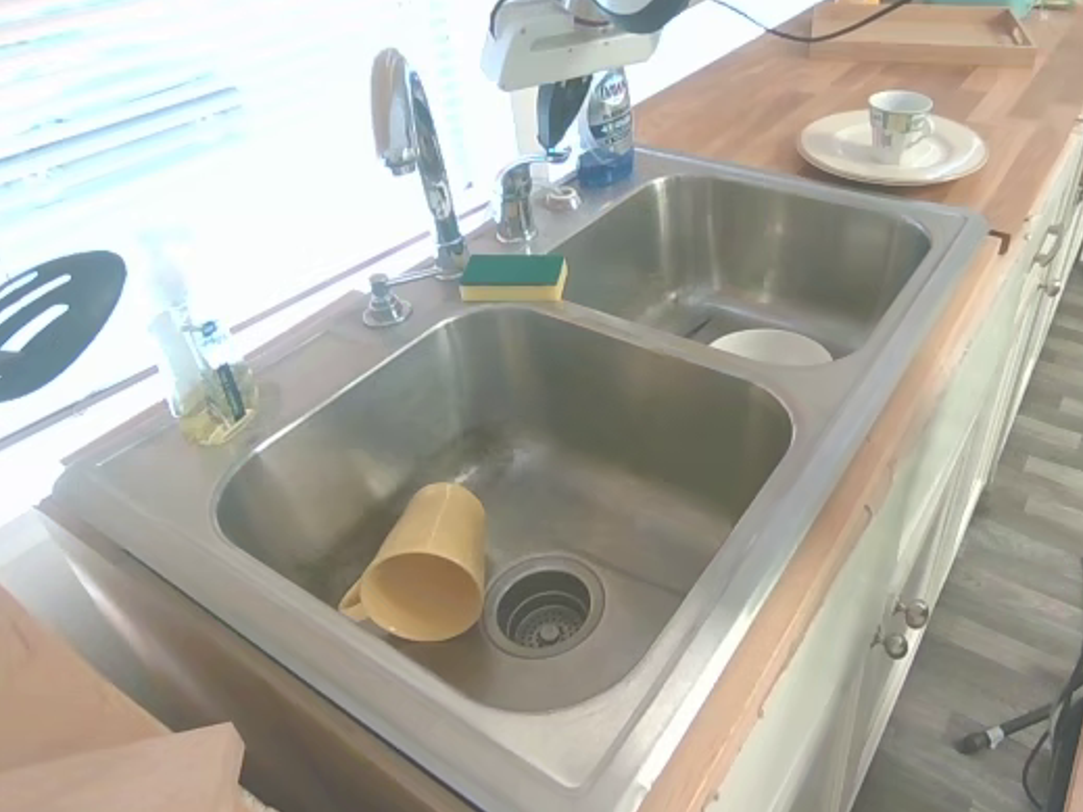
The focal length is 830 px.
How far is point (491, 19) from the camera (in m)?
0.716
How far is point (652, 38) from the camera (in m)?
0.847
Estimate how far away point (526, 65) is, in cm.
75.8
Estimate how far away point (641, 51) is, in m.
0.852
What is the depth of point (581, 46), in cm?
78.8
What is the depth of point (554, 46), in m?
0.765
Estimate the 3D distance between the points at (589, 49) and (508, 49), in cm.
9.8
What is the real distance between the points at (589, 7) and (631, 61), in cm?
12.4
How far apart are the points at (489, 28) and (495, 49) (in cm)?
1.9
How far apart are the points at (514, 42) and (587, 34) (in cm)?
8.7
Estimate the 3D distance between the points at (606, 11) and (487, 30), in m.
0.160
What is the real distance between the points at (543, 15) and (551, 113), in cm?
12.6
